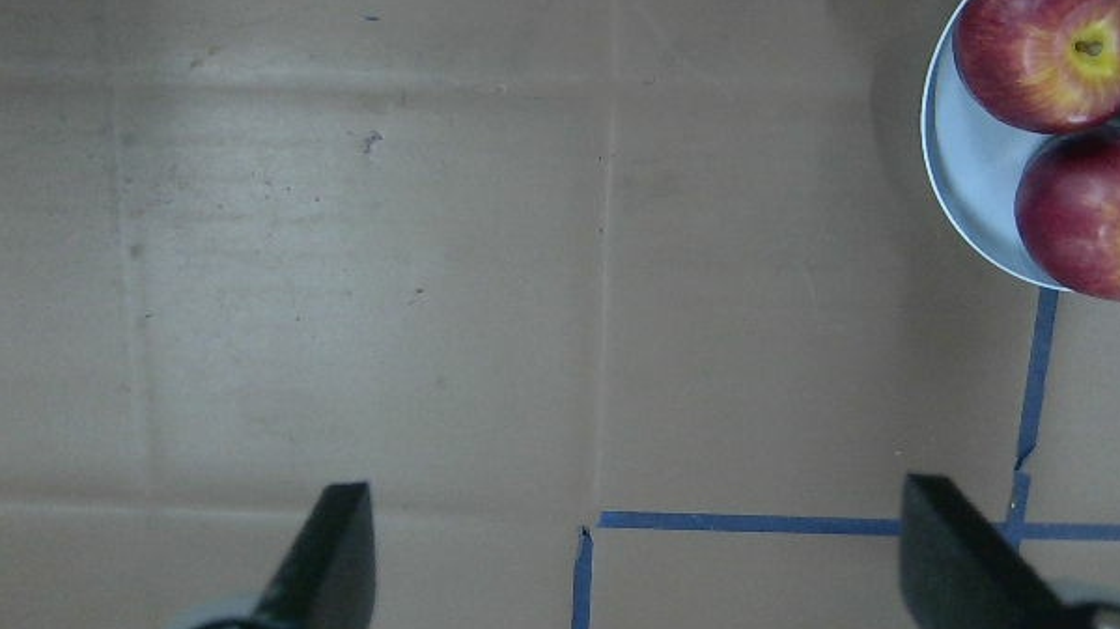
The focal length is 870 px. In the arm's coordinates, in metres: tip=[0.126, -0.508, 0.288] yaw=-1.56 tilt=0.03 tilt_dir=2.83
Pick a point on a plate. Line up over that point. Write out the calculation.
Plate: pixel (977, 153)
Spot straight below the gripper: (599, 228)
Offset right in the image ≈ 0.188 m
Offset up in the image ≈ 0.035 m
Image right, in the arm's axes = (cos(yaw), sin(yaw)) = (cos(-1.56), sin(-1.56)) = (0.011, -1.000)
Image up, in the arm's axes = (-sin(yaw), cos(yaw)) = (1.000, 0.011)
Move = offset right × image right + offset up × image up = 0.188 × (0.011, -1.000) + 0.035 × (1.000, 0.011) = (0.037, -0.188) m
Target = tip + move = (0.126, -0.508) + (0.037, -0.188) = (0.163, -0.696) m
Length of the move = √(0.037² + (-0.188)²) = 0.192 m
Lined up before the move (within 0.02 m)? 0.192 ≥ 0.02, so no
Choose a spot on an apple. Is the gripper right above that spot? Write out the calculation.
Apple: pixel (1059, 32)
Spot straight below the gripper: (599, 228)
Offset right in the image ≈ 0.191 m
Offset up in the image ≈ 0.091 m
Image right, in the arm's axes = (cos(yaw), sin(yaw)) = (cos(-1.56), sin(-1.56)) = (0.011, -1.000)
Image up, in the arm's axes = (-sin(yaw), cos(yaw)) = (1.000, 0.011)
Move = offset right × image right + offset up × image up = 0.191 × (0.011, -1.000) + 0.091 × (1.000, 0.011) = (0.093, -0.190) m
Target = tip + move = (0.126, -0.508) + (0.093, -0.190) = (0.219, -0.698) m
Length of the move = √(0.093² + (-0.190)²) = 0.212 m
Lined up (within 0.02 m)? 0.212 ≥ 0.02, so no
